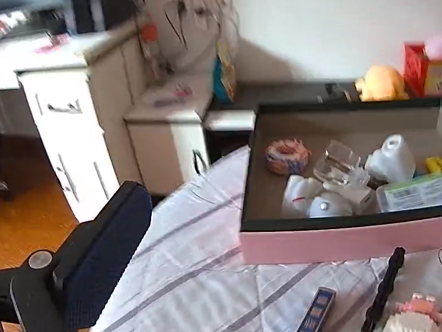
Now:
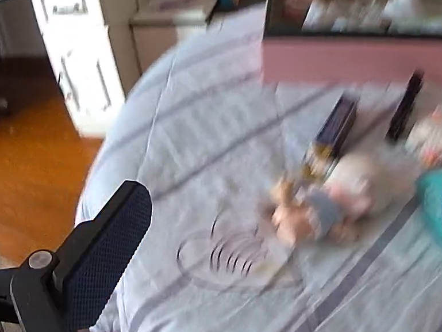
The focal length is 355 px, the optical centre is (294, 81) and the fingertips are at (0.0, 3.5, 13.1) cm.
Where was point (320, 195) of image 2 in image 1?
out of view
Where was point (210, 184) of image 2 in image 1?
out of view
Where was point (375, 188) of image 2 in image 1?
out of view
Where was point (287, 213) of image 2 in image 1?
out of view
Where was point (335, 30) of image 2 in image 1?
[313, 215]
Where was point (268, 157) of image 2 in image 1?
out of view
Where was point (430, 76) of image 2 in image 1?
[414, 247]
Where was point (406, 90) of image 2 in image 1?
[386, 272]
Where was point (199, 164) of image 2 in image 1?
out of view
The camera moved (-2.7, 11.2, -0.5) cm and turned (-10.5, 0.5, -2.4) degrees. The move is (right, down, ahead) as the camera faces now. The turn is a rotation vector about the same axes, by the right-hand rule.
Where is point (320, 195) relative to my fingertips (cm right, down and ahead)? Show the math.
In image 1: out of view, so can't triangulate
Estimated depth ~ 19.8 cm
Right of the camera ~ 1.5 cm
Down from the camera ~ 6.6 cm
Offset = (right, down, depth) - fingertips = (1.5, 6.6, 19.8) - (0.0, 3.5, 13.1) = (1.5, 3.1, 6.7) cm
Between the fingers? no
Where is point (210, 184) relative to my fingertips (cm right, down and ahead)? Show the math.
In image 1: out of view, so can't triangulate
Estimated depth ~ 22.8 cm
Right of the camera ~ -5.6 cm
Down from the camera ~ 7.0 cm
Offset = (right, down, depth) - fingertips = (-5.6, 7.0, 22.8) - (0.0, 3.5, 13.1) = (-5.6, 3.5, 9.7) cm
Between the fingers? no
